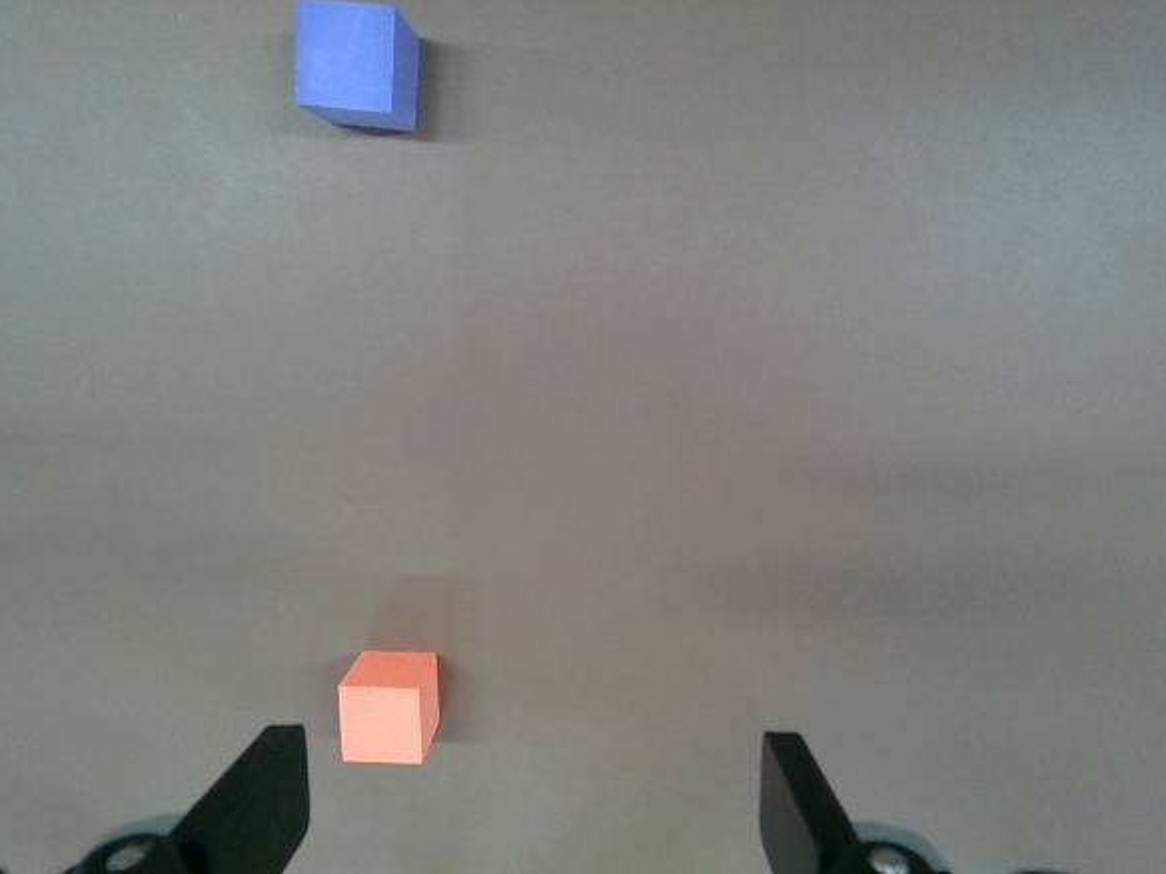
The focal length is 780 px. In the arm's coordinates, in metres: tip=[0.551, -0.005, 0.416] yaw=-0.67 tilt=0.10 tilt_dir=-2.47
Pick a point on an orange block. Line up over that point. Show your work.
Orange block: at (390, 701)
Spot straight below the gripper: (584, 425)
Offset right in the image ~ -0.144 m
Offset up in the image ~ -0.197 m
Image right, in the arm's axes = (cos(yaw), sin(yaw)) = (cos(-0.67), sin(-0.67)) = (0.784, -0.621)
Image up, in the arm's axes = (-sin(yaw), cos(yaw)) = (0.621, 0.784)
Move = offset right * image right + offset up * image up = -0.144 * (0.784, -0.621) + (-0.197) * (0.621, 0.784) = (-0.235, -0.065) m
New position = tip + move = (0.551, -0.005) + (-0.235, -0.065) = (0.316, -0.070) m
Length of the move = sqrt((-0.235)**2 + (-0.065)**2) = 0.244 m
Lined up to begin with (within 0.02 m)? 0.244 >= 0.02, so no
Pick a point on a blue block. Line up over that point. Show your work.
Blue block: at (354, 46)
Spot straight below the gripper: (584, 425)
Offset right in the image ~ -0.134 m
Offset up in the image ~ 0.241 m
Image right, in the arm's axes = (cos(yaw), sin(yaw)) = (cos(-0.67), sin(-0.67)) = (0.784, -0.621)
Image up, in the arm's axes = (-sin(yaw), cos(yaw)) = (0.621, 0.784)
Move = offset right * image right + offset up * image up = -0.134 * (0.784, -0.621) + 0.241 * (0.621, 0.784) = (0.045, 0.272) m
New position = tip + move = (0.551, -0.005) + (0.045, 0.272) = (0.596, 0.267) m
Length of the move = sqrt(0.045**2 + 0.272**2) = 0.276 m
Lined up to begin with (within 0.02 m)? 0.276 >= 0.02, so no
